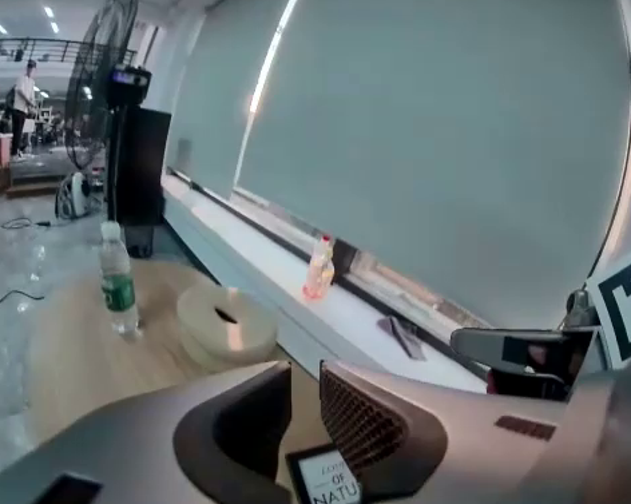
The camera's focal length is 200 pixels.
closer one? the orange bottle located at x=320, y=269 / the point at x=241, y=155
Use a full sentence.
The orange bottle located at x=320, y=269 and the point at x=241, y=155 differ in depth, and the closer of them is the orange bottle located at x=320, y=269.

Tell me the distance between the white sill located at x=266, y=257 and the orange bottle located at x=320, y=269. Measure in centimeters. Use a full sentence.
Measured in 3D, the distance from the white sill located at x=266, y=257 to the orange bottle located at x=320, y=269 is 40.1 cm.

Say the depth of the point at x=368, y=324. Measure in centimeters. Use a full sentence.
From where the picture was taken, the point at x=368, y=324 is about 84.0 cm away.

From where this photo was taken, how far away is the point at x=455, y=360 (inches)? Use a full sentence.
The point at x=455, y=360 sits 30.6 in from the camera.

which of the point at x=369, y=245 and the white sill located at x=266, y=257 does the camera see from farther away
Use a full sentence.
In terms of distance to the camera, between the point at x=369, y=245 and the white sill located at x=266, y=257 the larger belongs to the white sill located at x=266, y=257.

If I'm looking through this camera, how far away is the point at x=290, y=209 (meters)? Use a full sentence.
From where the picture was taken, the point at x=290, y=209 is about 1.143 m away.

